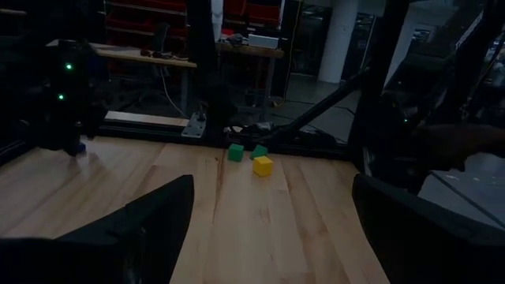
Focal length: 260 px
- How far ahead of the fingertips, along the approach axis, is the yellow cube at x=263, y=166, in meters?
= 0.395
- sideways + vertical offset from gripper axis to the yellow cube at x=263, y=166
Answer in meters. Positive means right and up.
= (0.007, -0.172)
